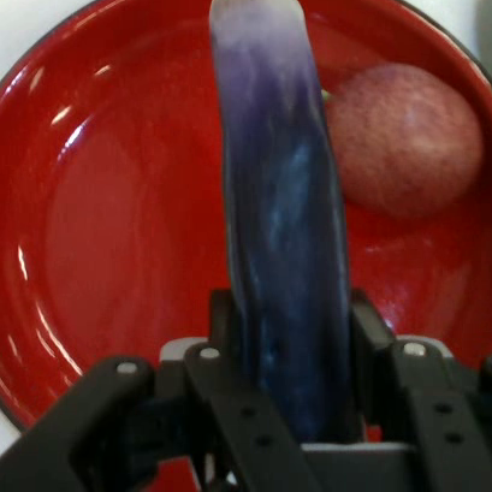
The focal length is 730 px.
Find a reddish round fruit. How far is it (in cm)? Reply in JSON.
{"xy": [401, 136], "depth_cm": 28.3}
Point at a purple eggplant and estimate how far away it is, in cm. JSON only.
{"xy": [280, 205], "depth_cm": 15.5}
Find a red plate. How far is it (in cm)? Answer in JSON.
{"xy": [83, 241], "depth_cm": 34.5}
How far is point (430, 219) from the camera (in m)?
0.322
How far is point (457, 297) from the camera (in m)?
0.306
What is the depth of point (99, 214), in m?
0.348
